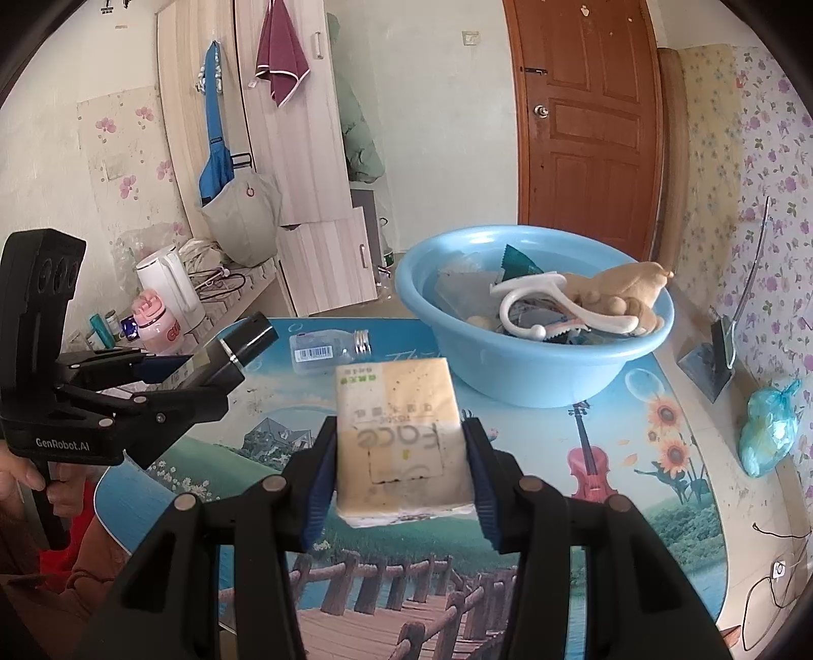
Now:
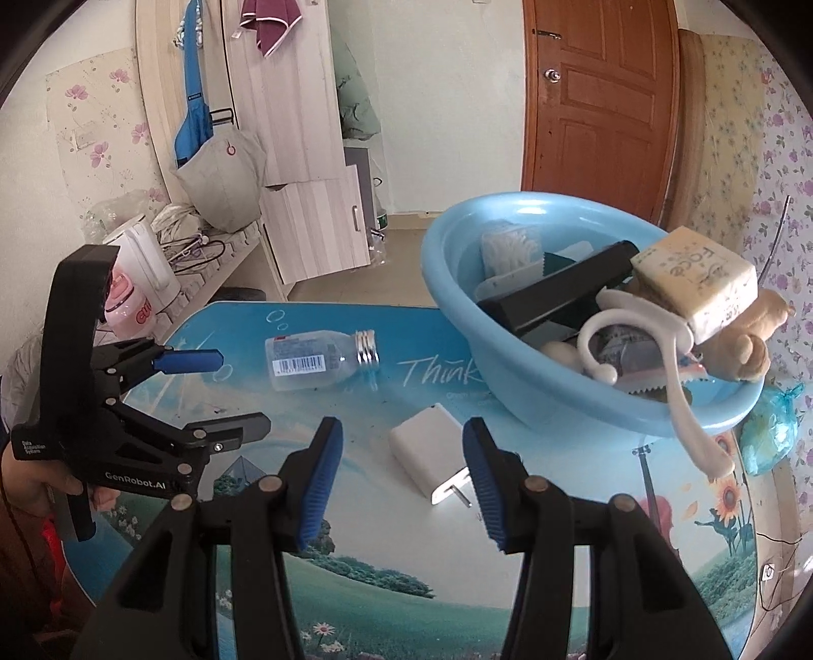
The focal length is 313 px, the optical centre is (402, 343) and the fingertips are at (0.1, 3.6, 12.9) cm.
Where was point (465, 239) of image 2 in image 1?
[429, 267]
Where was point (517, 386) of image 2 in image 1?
[465, 358]
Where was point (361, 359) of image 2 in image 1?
[358, 350]
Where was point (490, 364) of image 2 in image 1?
[444, 345]
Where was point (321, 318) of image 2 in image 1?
[331, 328]
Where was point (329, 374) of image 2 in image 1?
[335, 360]
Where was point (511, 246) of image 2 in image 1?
[460, 270]
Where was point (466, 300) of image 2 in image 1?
[425, 303]
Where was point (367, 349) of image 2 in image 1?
[362, 343]
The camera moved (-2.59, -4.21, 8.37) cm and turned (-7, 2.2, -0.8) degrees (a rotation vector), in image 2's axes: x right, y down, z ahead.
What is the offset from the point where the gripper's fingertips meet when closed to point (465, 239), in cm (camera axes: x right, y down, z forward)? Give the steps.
Match in image 1: (429, 267)
Lens distortion: small
Without the rotation = (429, 267) rotated by (7, -2.2, 0.8) degrees = (419, 226)
Shift in x = 419 - 465 = -46 px
Pixels from centre = 419 - 402 = 17 px
Depth = (focal length * move right - pixels from centre * move ahead) / shift = (313 * (-2.59) - 17 * 8.37) / (-46) = (-810.67 - 142.29) / (-46) = -952.96 / (-46) = 20.7 cm
Right of the camera ~ 4.4 cm
Down from the camera ~ -7.3 cm
From the fingertips = (right, down, depth) - fingertips = (4.4, -7.3, 20.7) - (0.1, 3.6, 12.9) = (4.3, -10.9, 7.8) cm
Between the fingers? no
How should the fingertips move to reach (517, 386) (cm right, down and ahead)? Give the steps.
Match in image 1: (465, 358)
Lens distortion: too large to triangulate
Estimated depth ~ 15.3 cm
Right of the camera ~ 5.9 cm
Down from the camera ~ 2.2 cm
From the fingertips = (right, down, depth) - fingertips = (5.9, 2.2, 15.3) - (0.1, 3.6, 12.9) = (5.8, -1.4, 2.4) cm
Between the fingers? no
